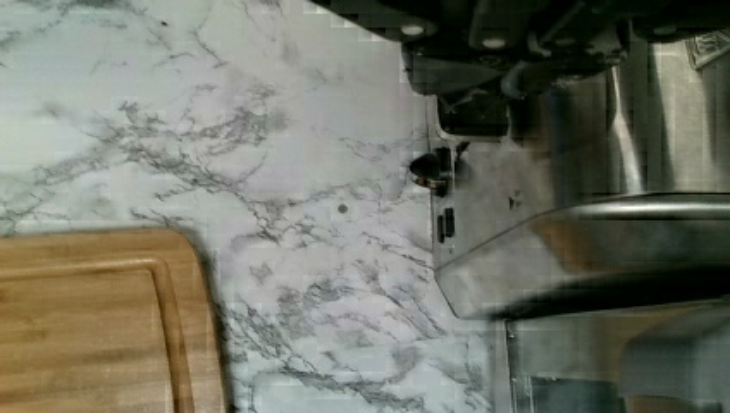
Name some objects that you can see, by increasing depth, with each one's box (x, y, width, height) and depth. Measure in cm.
1. stainless steel sink: [496, 303, 234, 110], 11.9 cm
2. wooden cutting board: [0, 229, 224, 184], 28.9 cm

